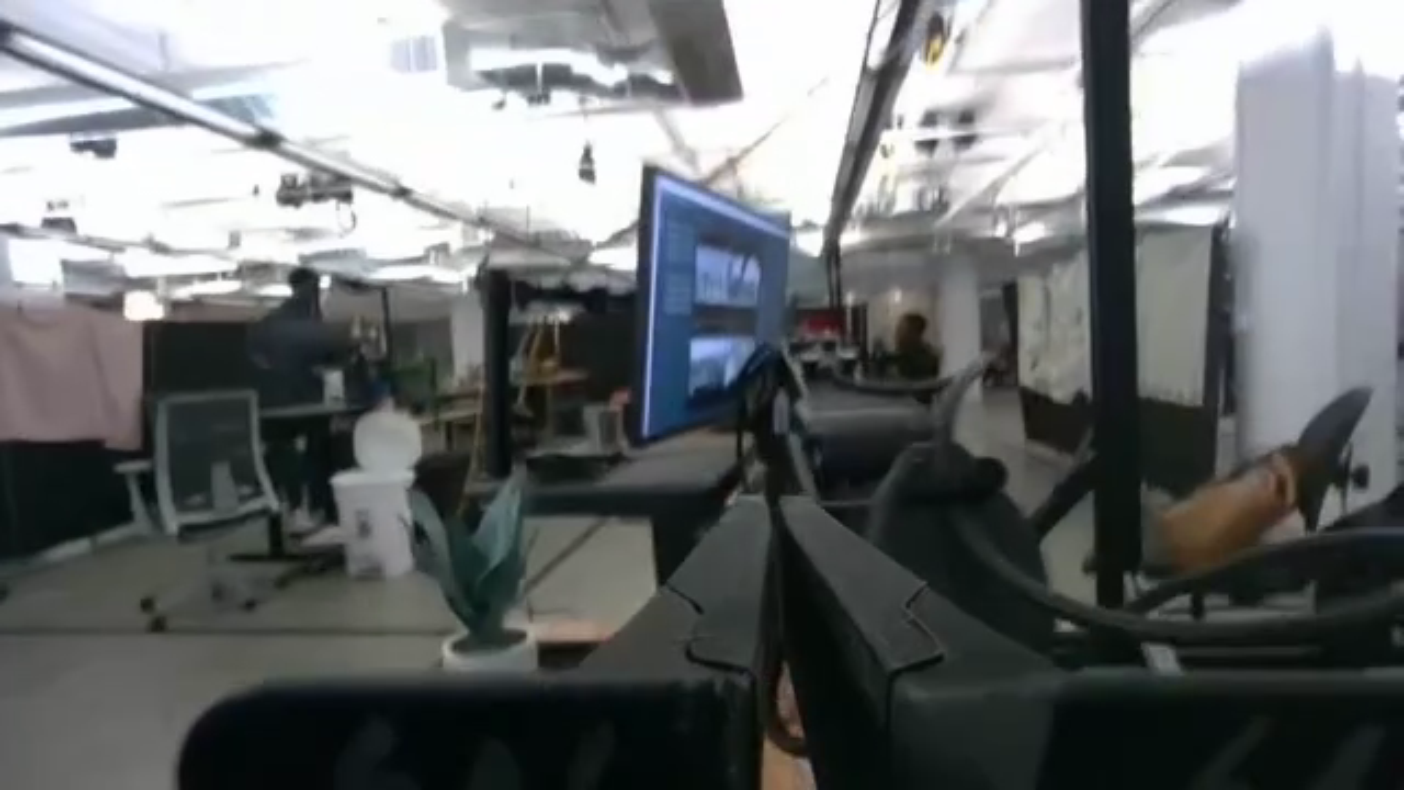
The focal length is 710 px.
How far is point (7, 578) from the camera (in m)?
4.250
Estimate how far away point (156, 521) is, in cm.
342.6
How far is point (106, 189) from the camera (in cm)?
463.7
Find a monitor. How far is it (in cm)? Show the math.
Pixel: (714, 306)
Opposite edges: (707, 422), (715, 192)
Size in pixels = √((715 - 707)² + (422 - 192)²) = 230 px
Real size ≈ 40.6 cm
Distance from the camera = focal length · real size / size in pixels = 710 · 40.6 / 230 = 125.3 cm
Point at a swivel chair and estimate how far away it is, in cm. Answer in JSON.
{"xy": [202, 459], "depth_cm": 350.9}
